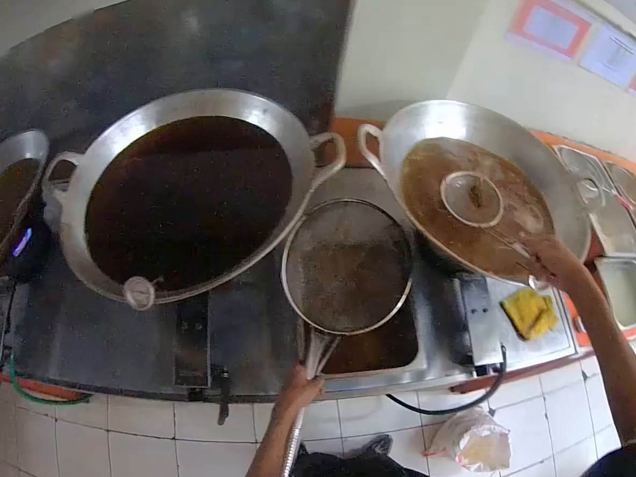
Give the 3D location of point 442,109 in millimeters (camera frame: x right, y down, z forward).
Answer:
(315, -346, 779)

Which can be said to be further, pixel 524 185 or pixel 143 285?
pixel 524 185

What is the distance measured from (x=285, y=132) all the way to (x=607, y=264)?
1.03 metres

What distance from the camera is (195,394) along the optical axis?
622mm

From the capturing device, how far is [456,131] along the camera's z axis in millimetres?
802

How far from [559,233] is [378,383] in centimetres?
56.0

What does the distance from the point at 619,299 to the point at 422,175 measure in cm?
81.9

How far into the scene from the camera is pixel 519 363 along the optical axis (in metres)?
0.73

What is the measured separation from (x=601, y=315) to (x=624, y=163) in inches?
51.86

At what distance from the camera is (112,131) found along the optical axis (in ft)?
2.22

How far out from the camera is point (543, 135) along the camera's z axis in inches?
41.29

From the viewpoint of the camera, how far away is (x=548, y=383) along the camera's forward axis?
1.39m

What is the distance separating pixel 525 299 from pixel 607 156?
0.93m

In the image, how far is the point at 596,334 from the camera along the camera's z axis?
0.31 meters

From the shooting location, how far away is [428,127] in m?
0.79

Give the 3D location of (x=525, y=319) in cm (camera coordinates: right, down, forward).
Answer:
(56.1, 21.7, 75.4)

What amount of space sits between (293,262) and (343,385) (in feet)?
0.93

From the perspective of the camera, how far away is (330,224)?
765 mm

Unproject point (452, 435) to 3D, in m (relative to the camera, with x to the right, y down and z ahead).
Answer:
(0.574, 0.884, 1.200)
